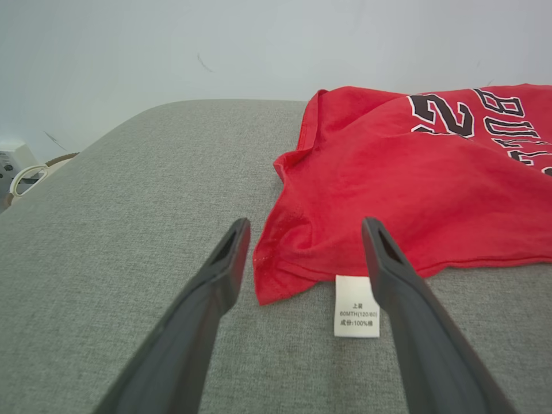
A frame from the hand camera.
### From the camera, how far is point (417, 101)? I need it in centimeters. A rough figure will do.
Maybe 27 cm.

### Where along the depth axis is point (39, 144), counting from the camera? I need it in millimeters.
757 mm or so.

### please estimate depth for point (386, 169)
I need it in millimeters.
I'd estimate 208 mm.

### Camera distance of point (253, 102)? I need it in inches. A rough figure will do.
Approximately 16 in.

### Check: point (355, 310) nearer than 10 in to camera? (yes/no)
yes

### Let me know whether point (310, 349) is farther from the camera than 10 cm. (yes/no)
yes

